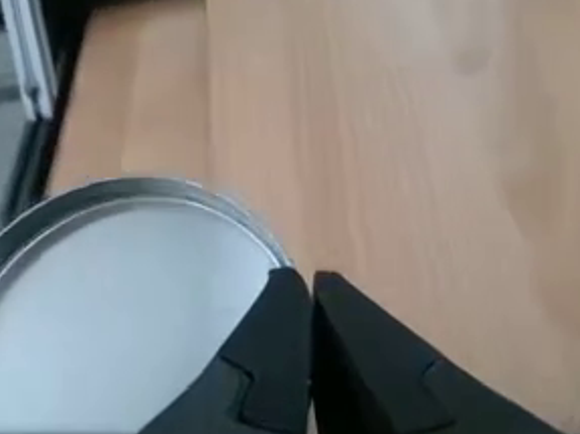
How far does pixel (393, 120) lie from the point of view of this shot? about 31.0 centimetres
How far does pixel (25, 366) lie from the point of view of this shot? about 12.2 centimetres
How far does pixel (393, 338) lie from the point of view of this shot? about 7.8 centimetres
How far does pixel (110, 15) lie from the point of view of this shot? about 48.6 centimetres
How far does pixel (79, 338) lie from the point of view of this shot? about 12.3 centimetres
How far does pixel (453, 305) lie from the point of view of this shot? about 25.4 centimetres
